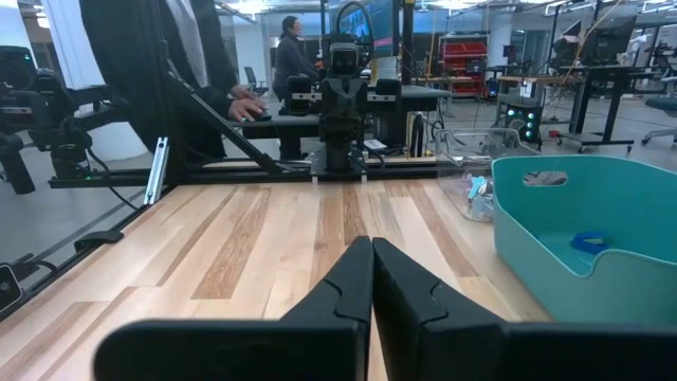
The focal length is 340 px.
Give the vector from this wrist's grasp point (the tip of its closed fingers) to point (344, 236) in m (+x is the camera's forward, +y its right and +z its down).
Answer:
(0.409, -0.006, 0.047)

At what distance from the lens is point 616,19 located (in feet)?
11.29

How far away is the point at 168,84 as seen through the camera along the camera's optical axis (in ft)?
2.26

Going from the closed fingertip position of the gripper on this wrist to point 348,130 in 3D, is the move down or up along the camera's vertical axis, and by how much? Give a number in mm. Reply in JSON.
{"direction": "up", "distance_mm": 150}

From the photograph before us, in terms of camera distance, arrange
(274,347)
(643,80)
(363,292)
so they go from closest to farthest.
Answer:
1. (274,347)
2. (363,292)
3. (643,80)

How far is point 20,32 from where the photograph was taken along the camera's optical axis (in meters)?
3.35

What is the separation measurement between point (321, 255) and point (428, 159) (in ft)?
1.54

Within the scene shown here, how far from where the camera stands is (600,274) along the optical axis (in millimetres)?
256

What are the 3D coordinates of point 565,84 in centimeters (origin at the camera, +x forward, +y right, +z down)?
(356.7, 234.3, -113.9)

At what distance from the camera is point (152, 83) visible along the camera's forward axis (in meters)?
0.68

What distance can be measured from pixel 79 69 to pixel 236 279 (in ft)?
13.33

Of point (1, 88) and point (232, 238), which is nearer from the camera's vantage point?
point (232, 238)

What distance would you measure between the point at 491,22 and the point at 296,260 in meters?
4.62

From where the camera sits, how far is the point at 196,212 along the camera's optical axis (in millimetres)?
618

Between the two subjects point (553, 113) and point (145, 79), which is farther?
point (553, 113)

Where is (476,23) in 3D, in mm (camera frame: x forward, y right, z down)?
(4122, 1631, -2041)

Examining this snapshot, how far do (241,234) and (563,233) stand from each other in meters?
0.47

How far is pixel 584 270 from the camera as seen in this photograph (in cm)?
41.6

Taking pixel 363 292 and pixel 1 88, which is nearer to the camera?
pixel 363 292

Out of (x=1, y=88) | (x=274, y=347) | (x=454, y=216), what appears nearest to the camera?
(x=274, y=347)

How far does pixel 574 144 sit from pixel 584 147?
4.59 inches

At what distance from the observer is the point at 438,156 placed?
767 millimetres

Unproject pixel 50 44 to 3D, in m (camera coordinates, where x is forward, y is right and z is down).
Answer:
(3.423, -2.922, -1.486)

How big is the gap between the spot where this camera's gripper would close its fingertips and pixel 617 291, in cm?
24.1

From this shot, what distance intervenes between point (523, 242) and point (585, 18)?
14.502ft

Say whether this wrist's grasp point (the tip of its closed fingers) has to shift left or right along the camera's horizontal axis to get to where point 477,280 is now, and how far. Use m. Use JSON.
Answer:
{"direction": "right", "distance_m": 0.151}

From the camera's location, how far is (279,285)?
40.6 cm
